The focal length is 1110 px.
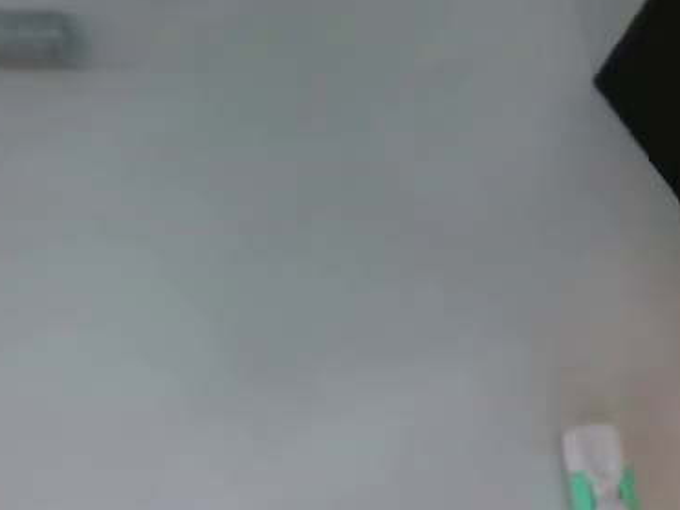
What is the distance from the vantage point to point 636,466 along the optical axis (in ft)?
0.976

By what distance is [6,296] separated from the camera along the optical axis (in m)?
0.301

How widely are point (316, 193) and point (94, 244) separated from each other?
6.3 cm

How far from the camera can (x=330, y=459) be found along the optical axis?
0.294 metres

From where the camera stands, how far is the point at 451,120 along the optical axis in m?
0.317

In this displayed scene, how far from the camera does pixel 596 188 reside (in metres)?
0.314

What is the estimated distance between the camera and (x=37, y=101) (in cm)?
31.4

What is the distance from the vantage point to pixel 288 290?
0.304 m

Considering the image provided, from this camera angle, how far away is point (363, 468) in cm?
29.4

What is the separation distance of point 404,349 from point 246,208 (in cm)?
5.9

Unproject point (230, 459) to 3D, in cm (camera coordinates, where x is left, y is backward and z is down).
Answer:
(2.9, -29.3, 5.4)

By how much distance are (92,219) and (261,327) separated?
0.056m

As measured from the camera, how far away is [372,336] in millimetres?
302

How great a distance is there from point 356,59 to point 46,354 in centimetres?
12.0

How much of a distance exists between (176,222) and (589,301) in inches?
4.56

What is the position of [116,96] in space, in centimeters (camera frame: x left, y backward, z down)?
(6.4, -31.5, -4.5)

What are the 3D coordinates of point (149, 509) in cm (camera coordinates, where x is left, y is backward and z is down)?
(5.0, -28.9, 6.6)

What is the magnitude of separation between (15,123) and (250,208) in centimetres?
7.1
